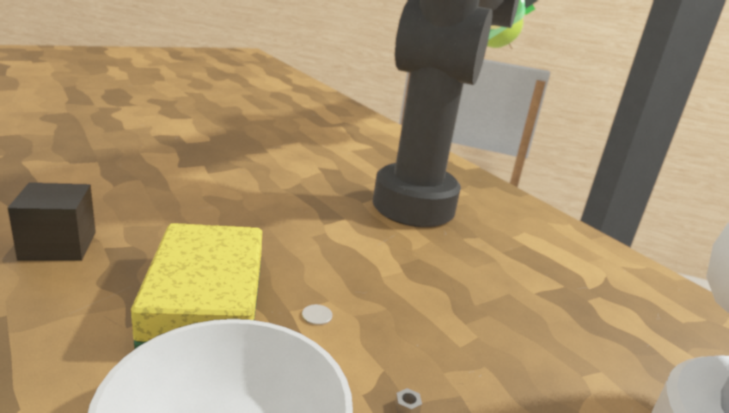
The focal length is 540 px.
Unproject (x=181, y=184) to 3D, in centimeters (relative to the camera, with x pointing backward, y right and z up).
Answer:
(-51.2, -17.3, 2.1)

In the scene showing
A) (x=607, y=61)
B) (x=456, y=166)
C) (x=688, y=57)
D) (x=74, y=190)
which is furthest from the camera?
(x=607, y=61)

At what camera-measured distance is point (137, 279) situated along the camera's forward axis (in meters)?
0.37

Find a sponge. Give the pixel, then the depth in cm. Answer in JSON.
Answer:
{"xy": [198, 280], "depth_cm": 32.8}

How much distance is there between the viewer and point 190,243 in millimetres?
363

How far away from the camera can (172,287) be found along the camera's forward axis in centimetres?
31.8

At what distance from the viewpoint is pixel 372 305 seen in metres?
0.38

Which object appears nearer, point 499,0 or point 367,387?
point 367,387

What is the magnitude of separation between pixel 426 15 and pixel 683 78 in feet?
3.62

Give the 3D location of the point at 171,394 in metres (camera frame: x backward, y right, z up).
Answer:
(-0.273, -0.097, -0.095)

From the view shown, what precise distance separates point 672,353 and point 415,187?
23.3 cm

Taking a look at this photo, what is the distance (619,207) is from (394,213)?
1.08m

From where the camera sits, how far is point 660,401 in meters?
0.29

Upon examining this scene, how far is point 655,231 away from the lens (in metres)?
2.32

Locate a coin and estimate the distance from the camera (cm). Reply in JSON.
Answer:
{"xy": [316, 315], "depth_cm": 35.6}

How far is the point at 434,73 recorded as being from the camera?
0.45 metres

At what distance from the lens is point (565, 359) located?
35.0 centimetres

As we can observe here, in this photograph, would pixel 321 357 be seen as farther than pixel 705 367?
No

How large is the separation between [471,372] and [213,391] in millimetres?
150

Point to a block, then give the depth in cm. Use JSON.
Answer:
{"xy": [52, 221], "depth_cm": 36.5}

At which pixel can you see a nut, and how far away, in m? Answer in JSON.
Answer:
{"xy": [410, 398], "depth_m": 0.298}
